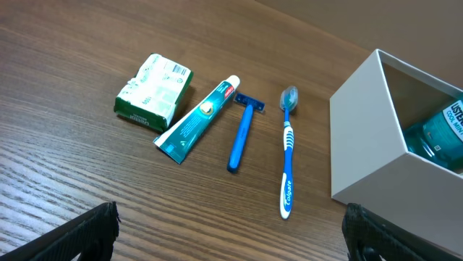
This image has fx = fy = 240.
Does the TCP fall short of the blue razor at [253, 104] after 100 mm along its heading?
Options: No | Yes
Yes
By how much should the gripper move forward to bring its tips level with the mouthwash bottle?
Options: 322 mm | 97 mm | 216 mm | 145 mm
216 mm
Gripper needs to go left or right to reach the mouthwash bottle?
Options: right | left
right
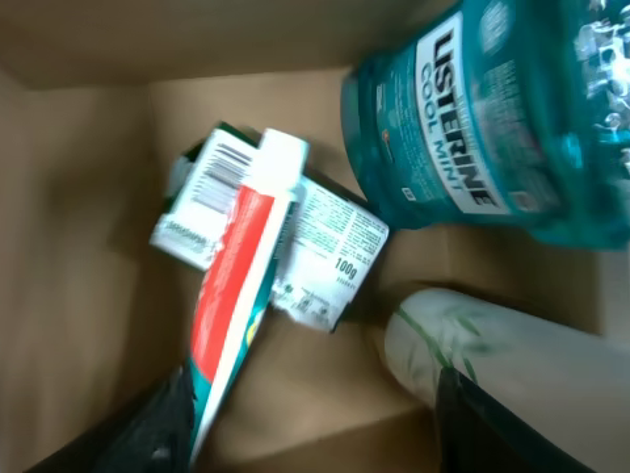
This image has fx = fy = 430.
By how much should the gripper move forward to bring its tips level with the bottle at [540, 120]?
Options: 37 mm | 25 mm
25 mm
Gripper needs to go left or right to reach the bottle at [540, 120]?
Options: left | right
right
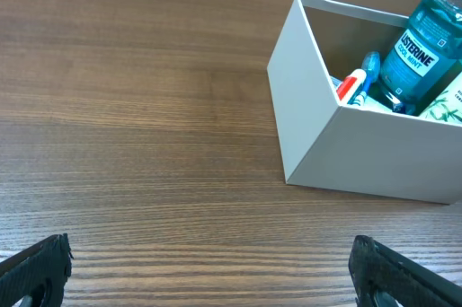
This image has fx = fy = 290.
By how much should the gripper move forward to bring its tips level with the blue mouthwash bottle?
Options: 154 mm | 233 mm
233 mm
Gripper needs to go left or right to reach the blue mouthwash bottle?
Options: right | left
right
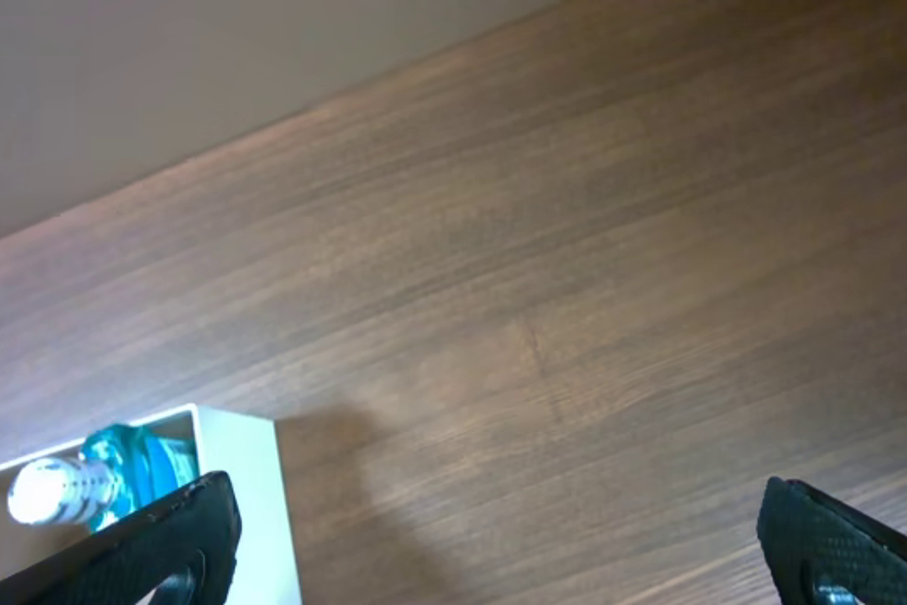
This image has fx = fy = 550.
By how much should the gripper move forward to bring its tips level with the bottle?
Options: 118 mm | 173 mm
173 mm
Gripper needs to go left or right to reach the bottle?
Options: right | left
left
